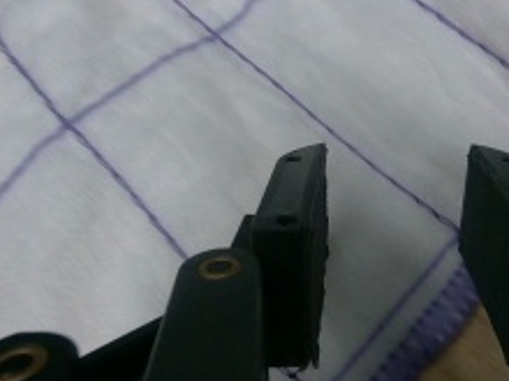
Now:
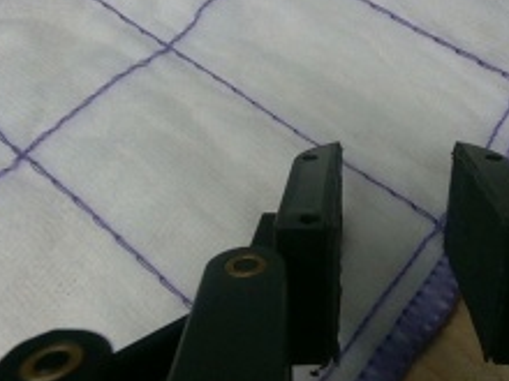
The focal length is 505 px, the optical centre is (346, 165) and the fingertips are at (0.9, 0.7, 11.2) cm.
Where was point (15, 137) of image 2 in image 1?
[62, 106]
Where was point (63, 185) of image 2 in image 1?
[105, 160]
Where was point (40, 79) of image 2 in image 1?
[91, 52]
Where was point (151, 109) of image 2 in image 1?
[193, 94]
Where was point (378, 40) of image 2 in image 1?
[421, 43]
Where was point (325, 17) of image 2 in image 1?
[370, 14]
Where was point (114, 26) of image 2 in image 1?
[166, 7]
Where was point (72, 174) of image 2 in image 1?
[115, 150]
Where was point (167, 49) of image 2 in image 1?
[214, 37]
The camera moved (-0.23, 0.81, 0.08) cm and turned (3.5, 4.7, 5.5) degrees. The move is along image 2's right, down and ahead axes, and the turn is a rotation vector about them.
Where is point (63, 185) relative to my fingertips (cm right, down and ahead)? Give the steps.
Same point in image 1: (105, 160)
Lens distortion: small
With the camera's turn undone = (105, 160) rotated by (-3.5, -4.7, -5.5) degrees = (53, 218)
Parallax in y = 218 - 185 = 33 px
Pixels from centre = 218 - 165 = 53 px
Depth = (focal length · move down - pixels from centre · move ahead) / parallax = (505 · 0.81 - 53 · 0.08) / 33 = (409.05 - 4.24) / 33 = 404.81 / 33 = 12.3 cm
Right of the camera = (x - centre x) · depth / focal length = (63 - 346) · 12.3 / 505 = -6.9 cm
Down from the camera = (y - centre y) · depth / focal length = (185 - 165) · 12.3 / 505 = 0.5 cm
From the fingertips = (right, down, depth) - fingertips = (-6.9, 0.5, 12.3) - (0.9, 0.7, 11.2) = (-7.8, -0.2, 1.1) cm
Would the fingertips close on that exact spot? no
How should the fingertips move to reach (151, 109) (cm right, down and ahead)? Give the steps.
Same point in image 1: (193, 94)
Lens distortion: small
With the camera's turn undone = (193, 94) rotated by (-3.5, -4.7, -5.5) degrees = (143, 141)
Parallax in y = 141 - 109 = 32 px
Pixels from centre = 141 - 165 = -24 px
Depth = (focal length · move down - pixels from centre · move ahead) / parallax = (505 · 0.81 - (-24) · 0.08) / 32 = (409.05 - (-1.92)) / 32 = 410.97 / 32 = 12.8 cm
Right of the camera = (x - centre x) · depth / focal length = (151 - 346) · 12.8 / 505 = -4.9 cm
Down from the camera = (y - centre y) · depth / focal length = (109 - 165) · 12.8 / 505 = -1.4 cm
From the fingertips = (right, down, depth) - fingertips = (-4.9, -1.4, 12.8) - (0.9, 0.7, 11.2) = (-5.8, -2.1, 1.6) cm
Would the fingertips close on that exact spot? no
